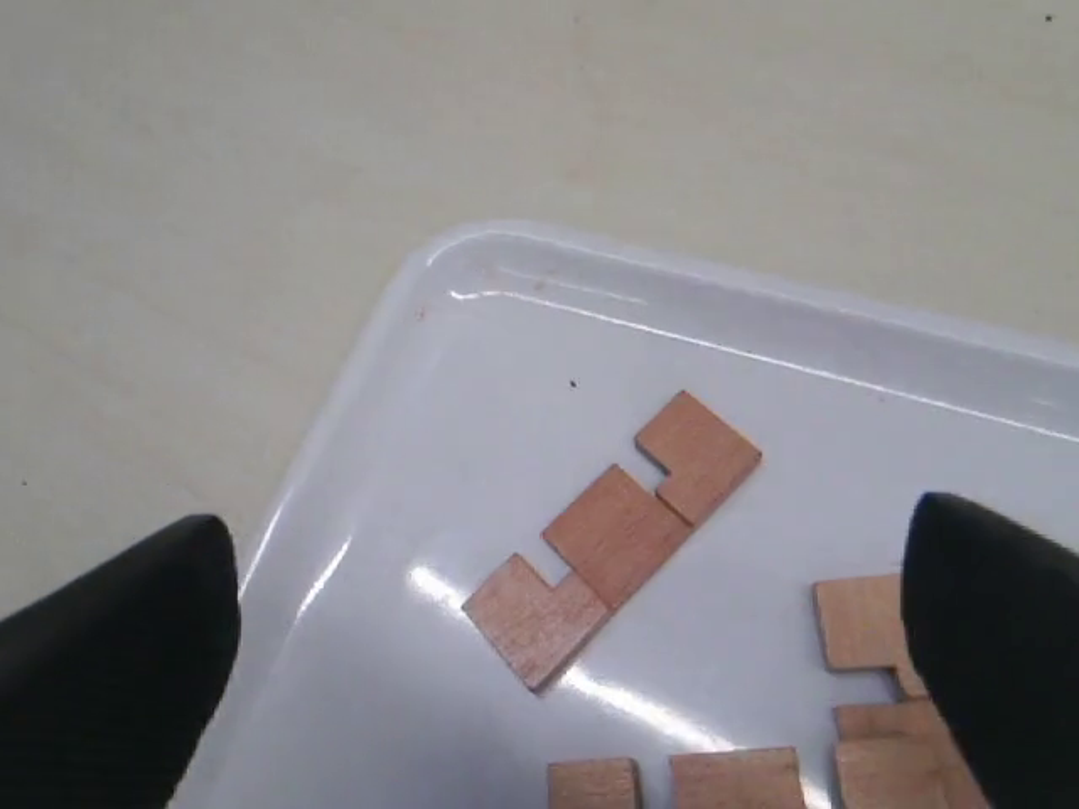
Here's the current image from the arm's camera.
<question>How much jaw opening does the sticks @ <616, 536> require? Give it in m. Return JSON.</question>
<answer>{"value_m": 0.027}</answer>
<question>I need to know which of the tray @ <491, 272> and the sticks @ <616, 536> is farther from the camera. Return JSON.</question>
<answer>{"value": "tray"}</answer>
